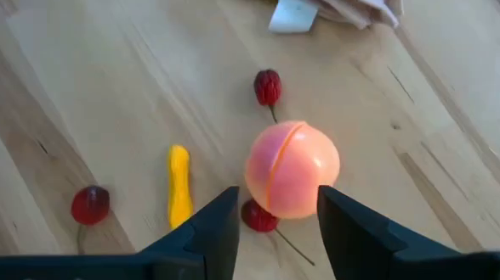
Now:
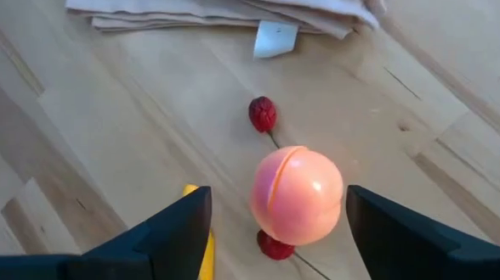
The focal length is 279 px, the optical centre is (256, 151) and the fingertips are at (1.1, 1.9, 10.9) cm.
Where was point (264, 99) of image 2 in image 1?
[272, 73]
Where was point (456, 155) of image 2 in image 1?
[435, 160]
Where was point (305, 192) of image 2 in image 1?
[307, 167]
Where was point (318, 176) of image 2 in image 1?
[319, 153]
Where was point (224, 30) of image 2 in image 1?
out of view
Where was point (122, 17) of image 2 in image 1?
out of view
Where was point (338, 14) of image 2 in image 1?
[365, 4]
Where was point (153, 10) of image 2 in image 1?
out of view
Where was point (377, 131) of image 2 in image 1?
[372, 124]
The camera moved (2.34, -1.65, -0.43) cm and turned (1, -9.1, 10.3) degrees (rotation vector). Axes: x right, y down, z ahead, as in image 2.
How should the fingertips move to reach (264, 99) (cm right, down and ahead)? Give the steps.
Match in image 1: (272, 73)
Lens distortion: small
Corrected for the turn = (272, 73) rotated by (-1, 9.1, -10.3) degrees = (303, 71)
Disparity in x = 303 - 264 = 39 px
Pixels from centre = 303 - 256 = 47 px
Depth = (focal length · move right - pixels from centre · move ahead) / disparity = (279 · 2.34 - 47 · (-0.43)) / 39 = (652.86 - (-20.21)) / 39 = 673.07 / 39 = 17.3 cm
Right of the camera = (x - centre x) · depth / focal length = (264 - 256) · 17.3 / 279 = 0.5 cm
Down from the camera = (y - centre y) · depth / focal length = (99 - 151) · 17.3 / 279 = -3.2 cm
Offset = (right, down, depth) - fingertips = (0.5, -3.2, 17.3) - (1.1, 1.9, 10.9) = (-0.6, -5.1, 6.4) cm
Between the fingers? no
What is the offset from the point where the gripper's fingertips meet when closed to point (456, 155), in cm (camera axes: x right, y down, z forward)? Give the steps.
Match in image 1: (435, 160)
Lens distortion: small
Corrected for the turn = (435, 160) rotated by (-1, 9.1, -10.3) degrees = (504, 126)
Disparity in x = 504 - 456 = 48 px
Pixels from centre = 504 - 256 = 248 px
Depth = (focal length · move right - pixels from centre · move ahead) / disparity = (279 · 2.34 - 248 · (-0.43)) / 48 = (652.86 - (-106.64)) / 48 = 759.5 / 48 = 15.8 cm
Right of the camera ≈ 11.5 cm
Down from the camera ≈ 0.3 cm
Offset = (right, down, depth) - fingertips = (11.5, 0.3, 15.8) - (1.1, 1.9, 10.9) = (10.4, -1.6, 4.9) cm
Between the fingers? no
